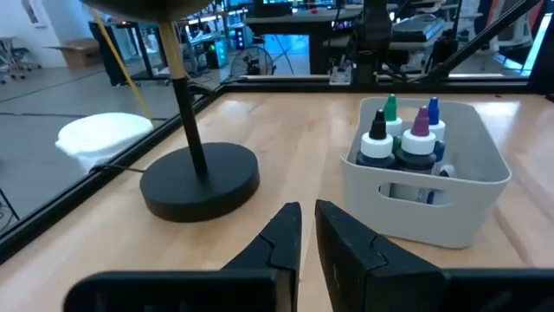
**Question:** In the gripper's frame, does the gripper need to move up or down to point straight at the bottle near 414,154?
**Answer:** It's down.

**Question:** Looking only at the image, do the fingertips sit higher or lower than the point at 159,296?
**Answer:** The fingertips are higher in the image.

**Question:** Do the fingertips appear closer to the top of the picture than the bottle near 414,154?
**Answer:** No.

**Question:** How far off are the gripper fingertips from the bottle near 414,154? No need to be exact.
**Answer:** Around 0.18 m to the bottle near 414,154.

